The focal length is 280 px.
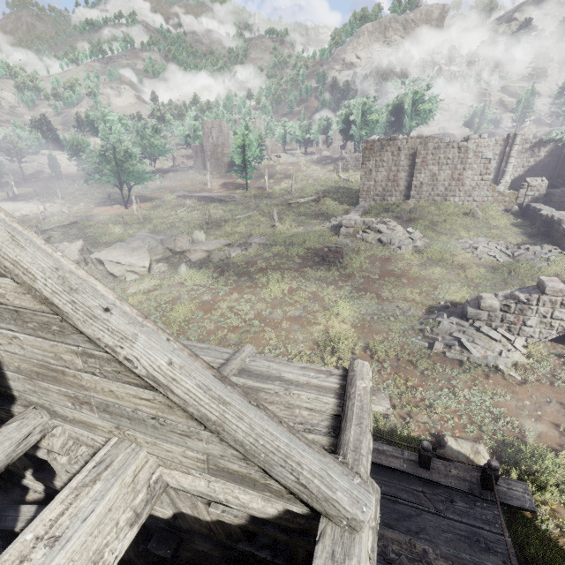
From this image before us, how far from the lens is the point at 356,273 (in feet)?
56.1

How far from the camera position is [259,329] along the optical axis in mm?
13117

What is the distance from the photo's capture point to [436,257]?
1834 centimetres

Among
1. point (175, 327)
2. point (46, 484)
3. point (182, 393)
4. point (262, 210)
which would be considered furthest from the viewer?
point (262, 210)

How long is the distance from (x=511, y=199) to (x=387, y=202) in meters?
10.6

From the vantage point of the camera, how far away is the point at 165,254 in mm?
23594

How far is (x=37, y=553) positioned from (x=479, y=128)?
9018 cm

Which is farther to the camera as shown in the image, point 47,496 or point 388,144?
point 388,144

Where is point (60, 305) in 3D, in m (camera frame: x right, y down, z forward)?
(-1.92, 0.19, 2.44)

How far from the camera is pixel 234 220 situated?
3130cm

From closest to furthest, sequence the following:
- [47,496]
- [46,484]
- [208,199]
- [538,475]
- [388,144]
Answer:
[46,484], [47,496], [538,475], [388,144], [208,199]

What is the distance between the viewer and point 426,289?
15.5 m

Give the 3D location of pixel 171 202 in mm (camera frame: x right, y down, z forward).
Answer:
(-18163, -13098, 46312)

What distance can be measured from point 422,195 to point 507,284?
1508 cm

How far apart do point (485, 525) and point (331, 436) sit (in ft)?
13.7

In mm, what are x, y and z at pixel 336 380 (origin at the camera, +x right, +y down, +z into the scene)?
(916, 1661, 4766)

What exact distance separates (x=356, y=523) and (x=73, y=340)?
3163 millimetres

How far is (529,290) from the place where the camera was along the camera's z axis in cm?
1115

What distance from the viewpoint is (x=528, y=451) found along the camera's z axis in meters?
7.78

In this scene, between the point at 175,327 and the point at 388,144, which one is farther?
the point at 388,144

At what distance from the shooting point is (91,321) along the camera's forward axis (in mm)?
2438

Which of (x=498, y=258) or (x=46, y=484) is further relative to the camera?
(x=498, y=258)

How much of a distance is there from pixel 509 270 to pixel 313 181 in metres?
36.5
